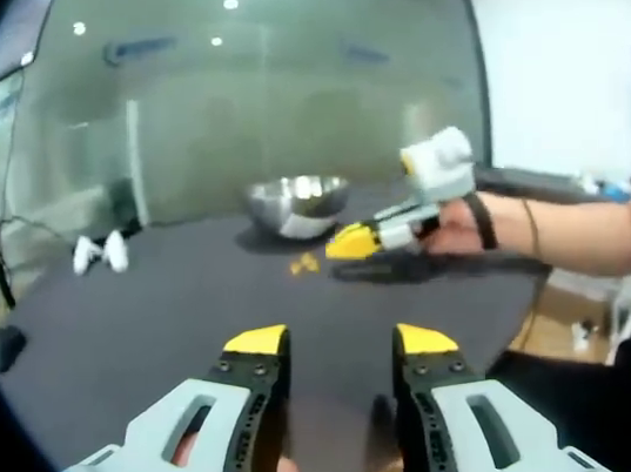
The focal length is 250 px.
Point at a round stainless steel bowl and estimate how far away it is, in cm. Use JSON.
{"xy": [297, 204], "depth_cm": 35.3}
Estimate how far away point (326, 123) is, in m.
0.826
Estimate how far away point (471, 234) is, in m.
0.272
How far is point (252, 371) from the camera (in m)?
0.071
